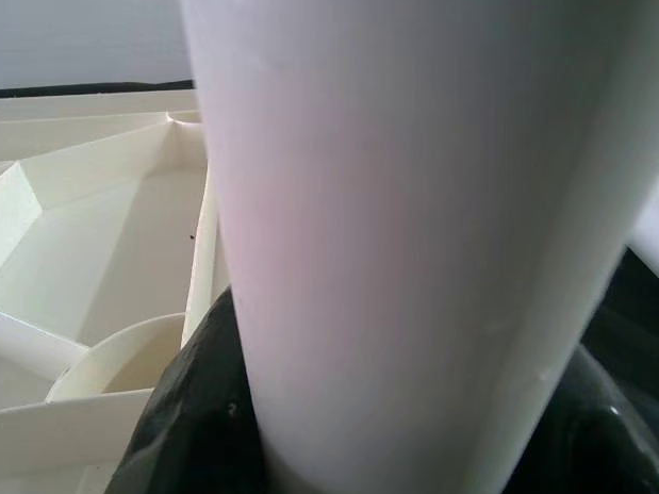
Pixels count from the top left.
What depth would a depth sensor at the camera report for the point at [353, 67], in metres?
The camera is 0.038 m from the point at [353, 67].
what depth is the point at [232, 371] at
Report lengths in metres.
The camera is 0.060 m from the point at [232, 371].
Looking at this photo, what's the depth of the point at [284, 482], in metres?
Roughly 0.063 m.
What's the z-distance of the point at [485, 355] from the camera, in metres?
About 0.056 m.
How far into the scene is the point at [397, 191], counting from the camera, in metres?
I'd estimate 0.044 m.
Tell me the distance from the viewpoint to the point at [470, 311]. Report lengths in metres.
The point at [470, 311] sits about 0.052 m away.
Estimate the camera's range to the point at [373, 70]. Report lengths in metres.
0.038 m or so.
